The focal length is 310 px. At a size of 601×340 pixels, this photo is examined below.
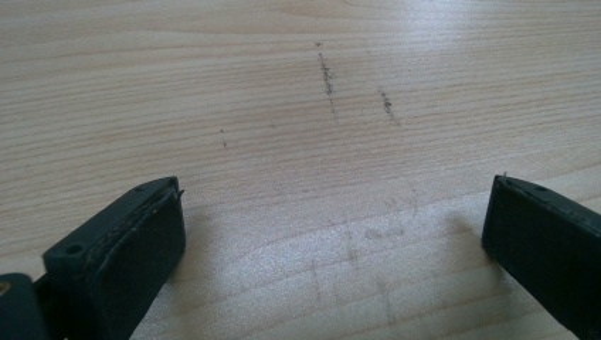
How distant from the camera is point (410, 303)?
0.288ft

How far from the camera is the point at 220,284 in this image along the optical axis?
0.091 meters

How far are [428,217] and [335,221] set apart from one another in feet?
0.100

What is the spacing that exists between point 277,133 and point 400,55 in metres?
0.065

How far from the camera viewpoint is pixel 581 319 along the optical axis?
0.061 metres

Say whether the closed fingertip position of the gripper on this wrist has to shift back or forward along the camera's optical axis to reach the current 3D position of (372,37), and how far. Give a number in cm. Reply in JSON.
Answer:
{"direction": "forward", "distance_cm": 2.4}

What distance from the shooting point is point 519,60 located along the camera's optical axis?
0.424 feet

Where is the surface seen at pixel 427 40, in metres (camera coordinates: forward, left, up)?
(0.135, -0.057, 0.057)

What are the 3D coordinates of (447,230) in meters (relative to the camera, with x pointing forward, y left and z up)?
(0.097, -0.047, -0.019)

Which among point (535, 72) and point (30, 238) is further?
point (535, 72)

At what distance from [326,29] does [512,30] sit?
3.30 inches

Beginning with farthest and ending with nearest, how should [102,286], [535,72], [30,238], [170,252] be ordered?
[535,72]
[30,238]
[170,252]
[102,286]

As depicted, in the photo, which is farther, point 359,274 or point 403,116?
point 403,116

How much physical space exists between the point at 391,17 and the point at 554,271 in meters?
0.121

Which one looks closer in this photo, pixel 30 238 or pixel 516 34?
pixel 30 238

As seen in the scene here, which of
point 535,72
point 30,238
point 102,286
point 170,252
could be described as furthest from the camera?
point 535,72

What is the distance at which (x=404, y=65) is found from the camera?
12.9 centimetres

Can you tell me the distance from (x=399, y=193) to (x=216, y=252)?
62 millimetres

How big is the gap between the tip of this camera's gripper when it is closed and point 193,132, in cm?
5.5

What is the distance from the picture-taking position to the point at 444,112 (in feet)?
0.386

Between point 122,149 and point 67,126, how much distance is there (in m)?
0.026

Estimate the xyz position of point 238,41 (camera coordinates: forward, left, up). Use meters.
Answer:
(0.136, 0.027, 0.057)

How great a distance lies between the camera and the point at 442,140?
4.41 inches

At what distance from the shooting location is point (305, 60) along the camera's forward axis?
131mm

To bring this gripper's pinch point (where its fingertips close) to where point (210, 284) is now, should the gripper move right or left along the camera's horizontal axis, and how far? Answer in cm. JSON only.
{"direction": "left", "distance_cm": 3.7}

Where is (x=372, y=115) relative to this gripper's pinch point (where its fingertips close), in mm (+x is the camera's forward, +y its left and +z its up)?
(5, -17, 27)

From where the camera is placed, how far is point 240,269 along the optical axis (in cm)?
9.3
